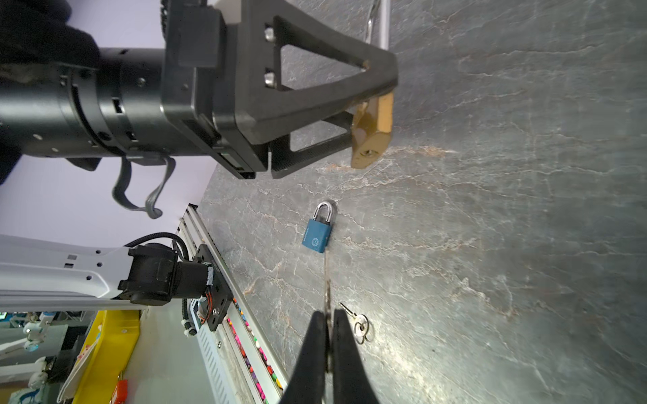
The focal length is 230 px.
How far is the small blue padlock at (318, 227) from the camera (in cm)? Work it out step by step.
True span ≈ 6.5 cm
Opposite edges: (312, 249), (326, 201)
Span in the image = sqrt((326 - 312)^2 + (249 - 201)^2) = 50 px
Depth = focal length * true span / span in the image = 230 * 6.5 / 50 = 29.9 cm
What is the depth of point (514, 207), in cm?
18.1
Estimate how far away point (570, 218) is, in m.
0.16
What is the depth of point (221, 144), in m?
0.11
